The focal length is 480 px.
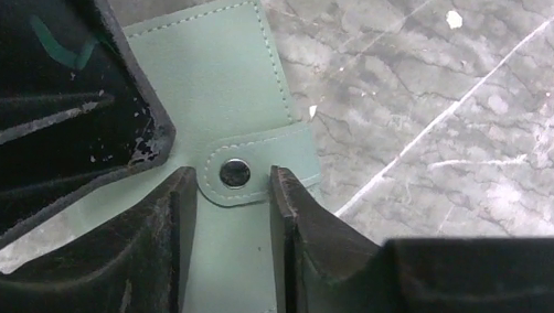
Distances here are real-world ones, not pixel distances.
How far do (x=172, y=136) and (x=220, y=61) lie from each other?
0.04 m

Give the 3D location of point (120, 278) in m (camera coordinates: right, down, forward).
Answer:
(-0.022, 0.017, 0.067)

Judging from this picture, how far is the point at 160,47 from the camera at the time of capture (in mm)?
152

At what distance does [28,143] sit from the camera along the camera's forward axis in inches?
3.75

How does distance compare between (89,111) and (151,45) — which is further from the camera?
(151,45)

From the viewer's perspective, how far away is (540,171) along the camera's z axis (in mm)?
210

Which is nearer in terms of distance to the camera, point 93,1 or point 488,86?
point 93,1

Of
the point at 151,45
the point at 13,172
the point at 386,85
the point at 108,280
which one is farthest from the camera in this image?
the point at 386,85

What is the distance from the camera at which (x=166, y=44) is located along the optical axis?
15.3 centimetres

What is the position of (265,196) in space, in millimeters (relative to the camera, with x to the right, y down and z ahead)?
(-4, 13, 159)

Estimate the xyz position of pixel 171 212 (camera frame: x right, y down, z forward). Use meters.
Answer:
(-0.025, 0.013, 0.114)

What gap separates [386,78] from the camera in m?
0.18

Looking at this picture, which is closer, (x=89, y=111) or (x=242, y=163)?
(x=89, y=111)

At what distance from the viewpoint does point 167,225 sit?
9.7 centimetres

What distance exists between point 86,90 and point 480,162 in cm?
15.9

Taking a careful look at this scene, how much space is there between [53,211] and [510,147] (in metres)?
0.18

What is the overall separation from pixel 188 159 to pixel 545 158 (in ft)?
0.50

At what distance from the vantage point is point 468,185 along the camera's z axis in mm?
200

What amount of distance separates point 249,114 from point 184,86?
0.02 meters

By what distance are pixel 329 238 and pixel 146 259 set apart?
1.29 inches

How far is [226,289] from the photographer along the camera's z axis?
16.2cm

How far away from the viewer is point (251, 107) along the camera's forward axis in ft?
0.53

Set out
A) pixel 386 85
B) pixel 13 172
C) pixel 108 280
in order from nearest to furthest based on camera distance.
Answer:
pixel 108 280 → pixel 13 172 → pixel 386 85
